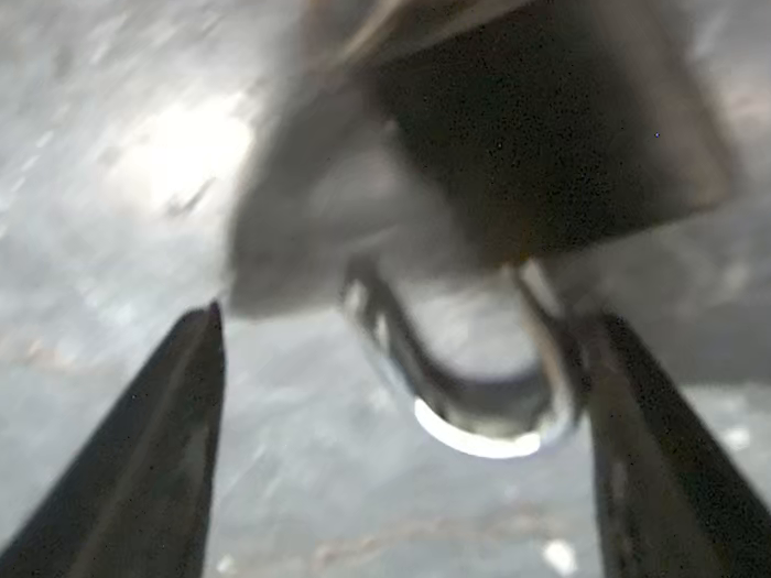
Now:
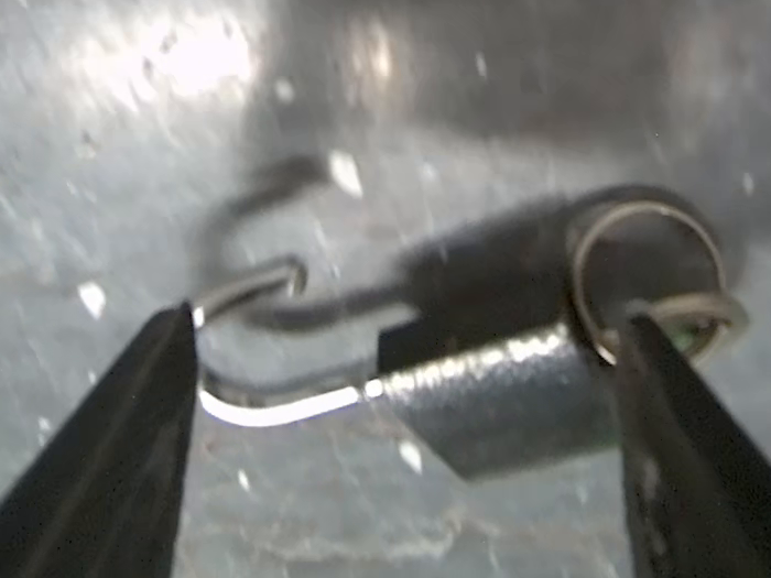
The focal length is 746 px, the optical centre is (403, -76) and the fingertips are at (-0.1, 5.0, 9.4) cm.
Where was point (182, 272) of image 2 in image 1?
[283, 353]
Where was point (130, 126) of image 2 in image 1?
[218, 186]
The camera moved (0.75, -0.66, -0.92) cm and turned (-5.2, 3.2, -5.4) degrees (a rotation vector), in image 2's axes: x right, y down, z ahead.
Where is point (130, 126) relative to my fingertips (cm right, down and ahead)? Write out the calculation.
Match in image 1: (218, 186)
Lens distortion: small
With the camera's turn undone = (218, 186) rotated by (5.2, -3.2, 5.4) degrees = (158, 96)
Disparity in y = 96 - 126 = -30 px
Pixels from centre = 96 - (-76) = 172 px
Depth = (focal length · move down - pixels from centre · move ahead) / disparity = (746 · (-0.66) - 172 · (-0.92)) / (-30) = (-492.36 - (-158.24)) / (-30) = -334.12 / (-30) = 11.1 cm
Right of the camera ≈ -4.1 cm
Down from the camera ≈ 2.8 cm
Offset = (right, down, depth) - fingertips = (-4.1, 2.8, 11.1) - (-0.1, 5.0, 9.4) = (-4.0, -2.2, 1.7) cm
If I closed now, would that point be between the fingertips? no
